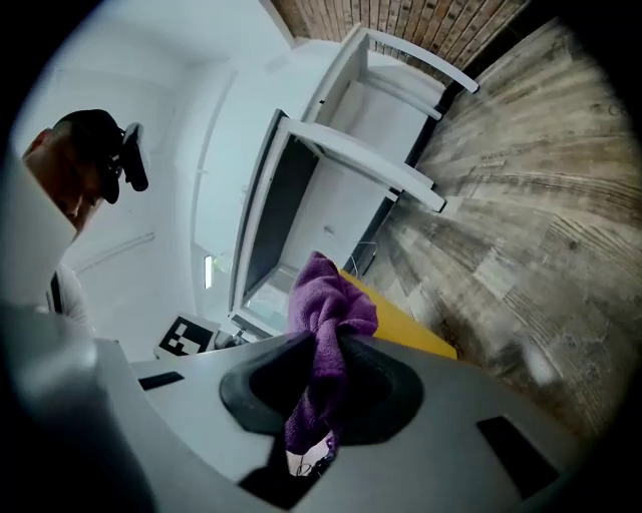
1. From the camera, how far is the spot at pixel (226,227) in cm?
Around 157.0 cm
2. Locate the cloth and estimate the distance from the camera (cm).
(327,301), 11.6 cm
